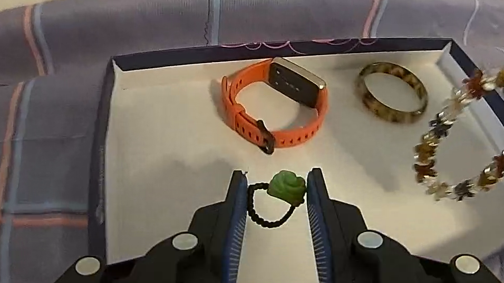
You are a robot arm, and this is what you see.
Prompt: For this image, determine the depth of the orange watch. In metres, please. Number only.
Response: 0.227

Prompt: open gripper how much for the orange watch in metres? Number only.
Response: 0.069

